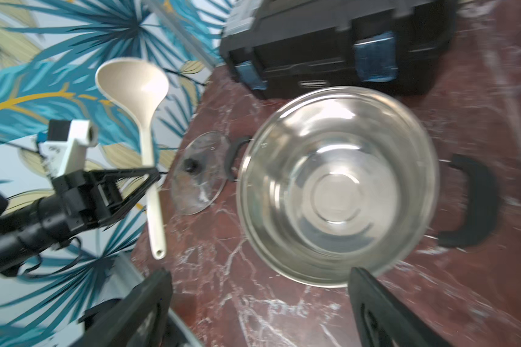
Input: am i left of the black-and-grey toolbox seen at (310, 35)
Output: Yes
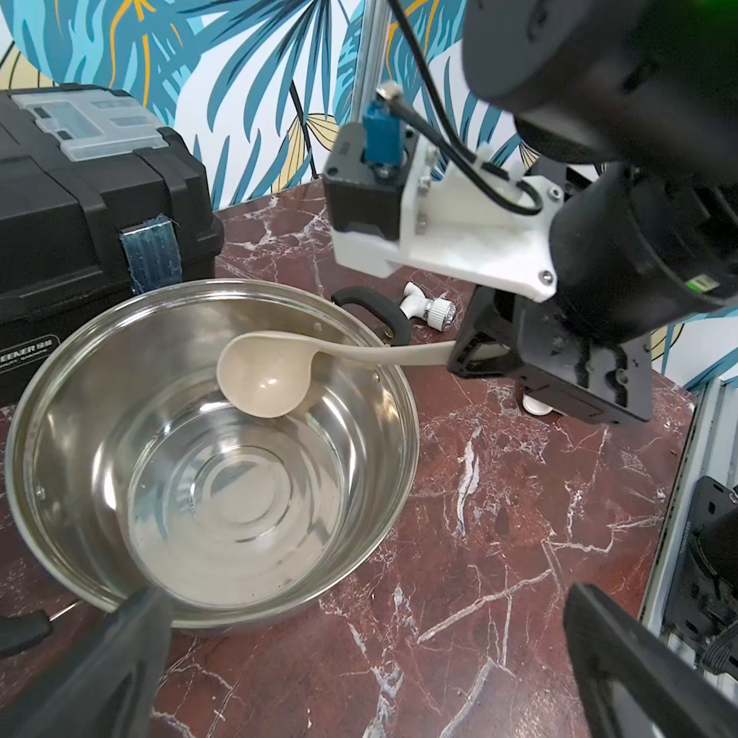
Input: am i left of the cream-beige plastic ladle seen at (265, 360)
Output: No
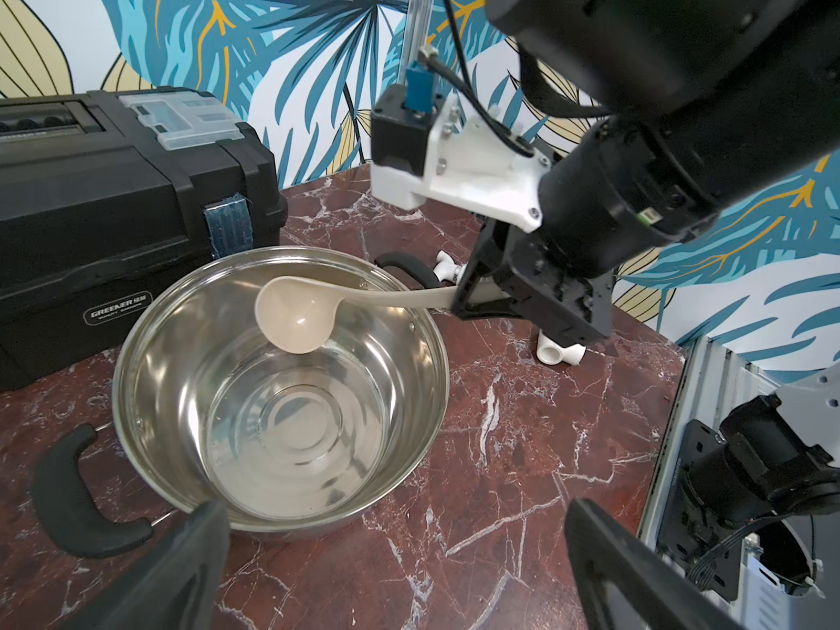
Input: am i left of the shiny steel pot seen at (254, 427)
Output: No
